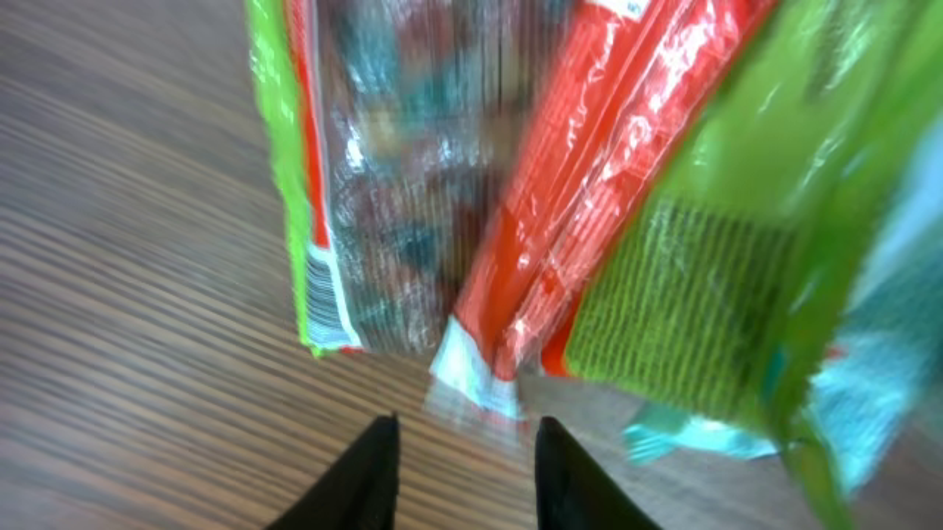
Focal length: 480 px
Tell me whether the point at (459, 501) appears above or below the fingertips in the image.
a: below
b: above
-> a: below
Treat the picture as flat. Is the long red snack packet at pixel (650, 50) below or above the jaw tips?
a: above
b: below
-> a: above
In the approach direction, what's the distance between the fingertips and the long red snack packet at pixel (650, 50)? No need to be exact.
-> 2 cm.
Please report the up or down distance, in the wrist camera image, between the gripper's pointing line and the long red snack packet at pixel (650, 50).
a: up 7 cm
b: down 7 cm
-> a: up 7 cm
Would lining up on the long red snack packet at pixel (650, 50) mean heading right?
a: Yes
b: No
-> a: Yes
